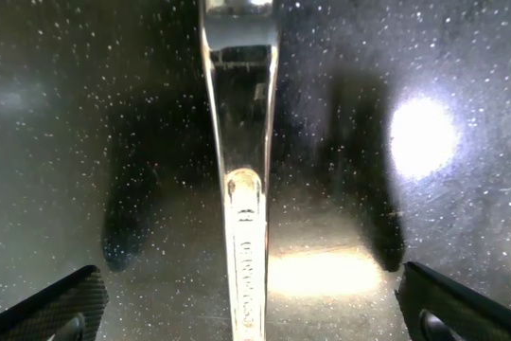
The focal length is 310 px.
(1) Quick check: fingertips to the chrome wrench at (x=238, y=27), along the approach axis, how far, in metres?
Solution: 0.006
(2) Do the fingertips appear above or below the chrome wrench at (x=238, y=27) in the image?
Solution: below
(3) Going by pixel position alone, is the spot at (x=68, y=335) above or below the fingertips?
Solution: below
